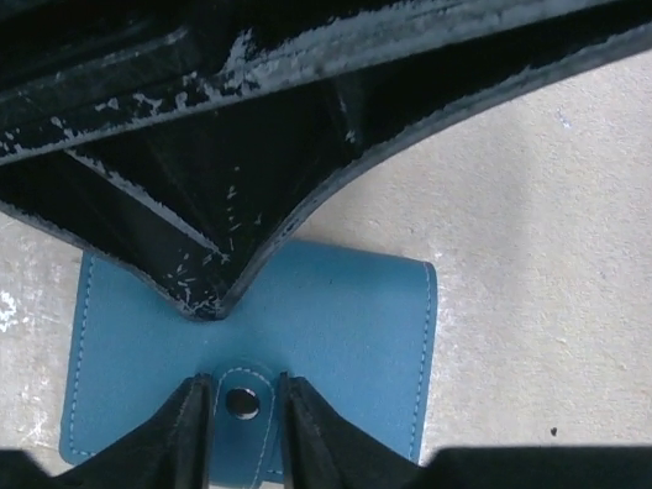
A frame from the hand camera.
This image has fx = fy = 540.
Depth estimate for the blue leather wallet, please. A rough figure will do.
Roughly 156 mm
